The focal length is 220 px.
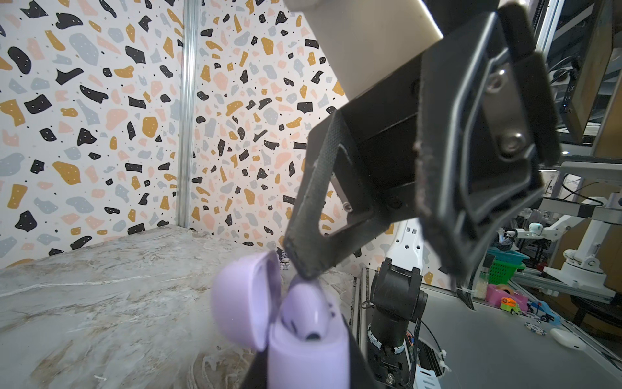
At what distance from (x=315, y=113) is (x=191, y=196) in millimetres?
580

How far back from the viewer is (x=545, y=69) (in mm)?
81

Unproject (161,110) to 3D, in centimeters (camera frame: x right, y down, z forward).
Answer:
(-49.2, -30.2, 74.3)

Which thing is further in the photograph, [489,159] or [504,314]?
[504,314]

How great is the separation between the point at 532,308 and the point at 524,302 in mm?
21

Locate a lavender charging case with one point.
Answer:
[303,357]

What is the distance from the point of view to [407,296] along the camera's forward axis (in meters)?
0.36

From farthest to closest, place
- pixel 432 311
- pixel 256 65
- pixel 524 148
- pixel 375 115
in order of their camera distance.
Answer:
pixel 256 65 → pixel 432 311 → pixel 375 115 → pixel 524 148

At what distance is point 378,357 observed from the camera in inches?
14.88

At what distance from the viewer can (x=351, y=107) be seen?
0.11 m

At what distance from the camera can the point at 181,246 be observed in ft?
2.24

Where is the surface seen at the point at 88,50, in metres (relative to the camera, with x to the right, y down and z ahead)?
(-0.535, -0.357, 0.537)

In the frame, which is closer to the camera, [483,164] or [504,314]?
[483,164]

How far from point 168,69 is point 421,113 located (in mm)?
937

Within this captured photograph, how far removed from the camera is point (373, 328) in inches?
16.30

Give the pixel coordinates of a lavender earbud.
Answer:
(305, 313)

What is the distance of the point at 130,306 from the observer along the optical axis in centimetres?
41.2

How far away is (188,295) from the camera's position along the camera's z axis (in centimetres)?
46.8

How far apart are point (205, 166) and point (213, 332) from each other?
0.63 m
